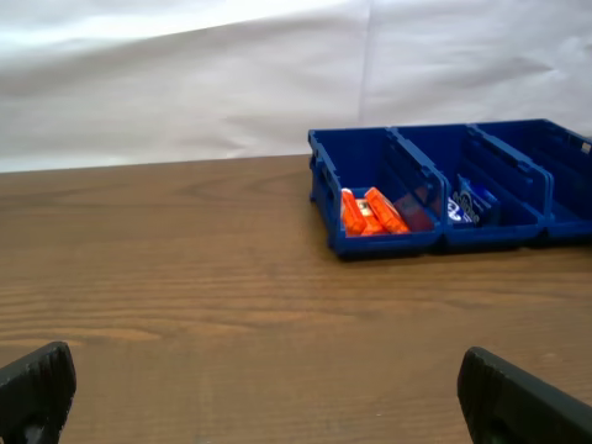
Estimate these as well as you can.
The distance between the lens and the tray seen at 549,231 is 375 mm.
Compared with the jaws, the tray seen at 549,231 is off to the right.
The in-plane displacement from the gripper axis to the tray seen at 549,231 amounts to 258 mm right and 100 mm down.
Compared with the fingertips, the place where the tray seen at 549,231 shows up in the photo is higher.
